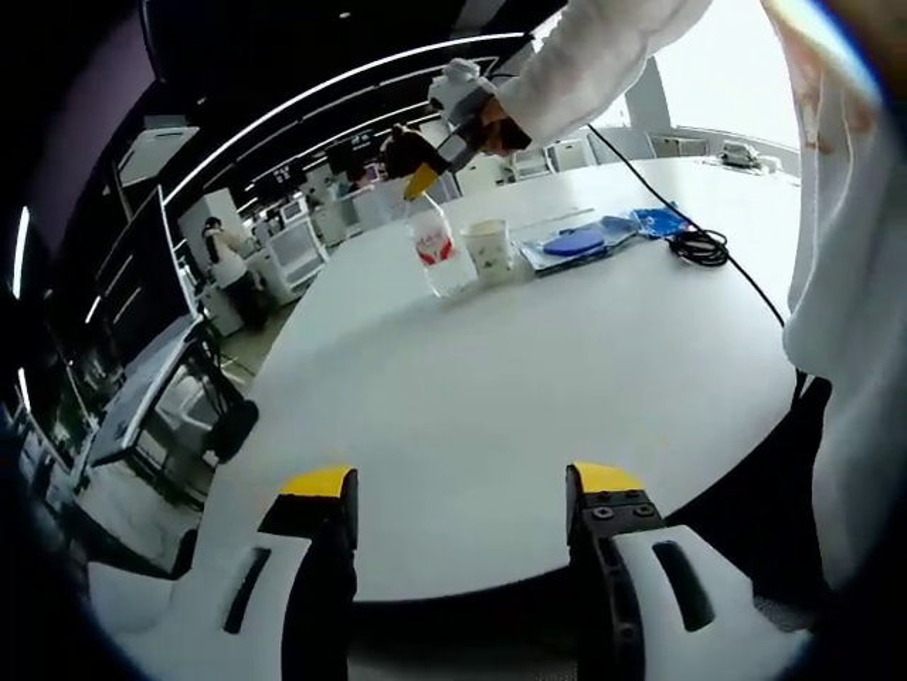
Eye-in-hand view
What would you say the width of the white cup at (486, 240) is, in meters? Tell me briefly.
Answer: To fit around the white cup at (486, 240), the fingers should spread 0.054m.
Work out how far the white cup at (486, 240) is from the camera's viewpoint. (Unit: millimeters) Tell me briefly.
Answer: The z-distance from the camera to the white cup at (486, 240) is 375mm.
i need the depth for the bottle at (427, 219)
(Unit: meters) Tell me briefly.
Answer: The bottle at (427, 219) has a depth from the camera of 0.351m.
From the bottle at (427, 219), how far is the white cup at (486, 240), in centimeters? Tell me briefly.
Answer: Taking depth into account, the bottle at (427, 219) and the white cup at (486, 240) are 8.2cm apart.
